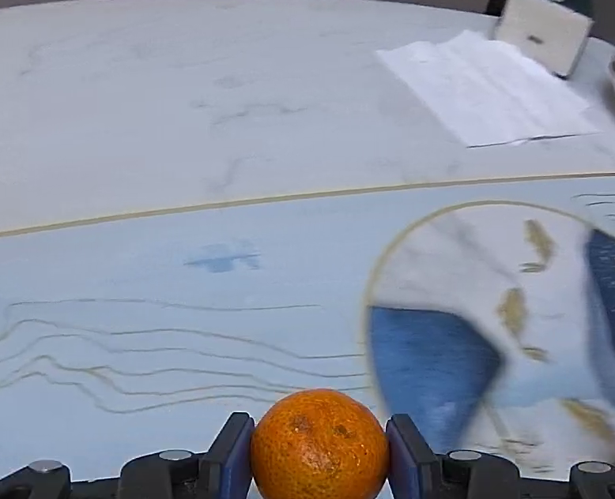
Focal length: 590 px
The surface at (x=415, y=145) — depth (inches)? About 15.8 in from the camera.
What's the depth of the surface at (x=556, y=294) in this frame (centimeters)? The depth is 32.2 cm.
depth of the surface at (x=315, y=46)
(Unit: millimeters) 488 mm.
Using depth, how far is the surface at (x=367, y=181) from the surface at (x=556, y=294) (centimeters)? About 13.3 cm apart.
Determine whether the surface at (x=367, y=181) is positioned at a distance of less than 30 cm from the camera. no
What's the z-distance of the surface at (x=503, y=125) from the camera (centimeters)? About 44.4 cm.
